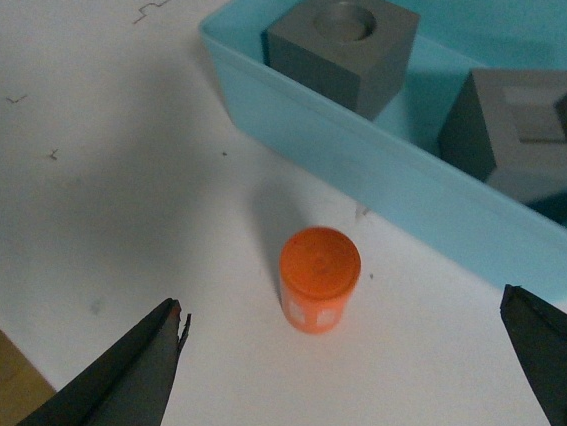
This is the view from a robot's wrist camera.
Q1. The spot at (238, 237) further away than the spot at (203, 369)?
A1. yes

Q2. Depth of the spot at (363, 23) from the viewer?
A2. Close to 13.0 in.

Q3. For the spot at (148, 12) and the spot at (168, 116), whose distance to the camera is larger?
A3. It would be the spot at (148, 12).

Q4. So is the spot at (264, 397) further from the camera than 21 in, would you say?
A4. no

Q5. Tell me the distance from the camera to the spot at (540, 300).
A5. The spot at (540, 300) sits about 3.5 in away.

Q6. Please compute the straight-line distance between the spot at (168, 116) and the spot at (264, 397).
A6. Straight line: 10.3 in.

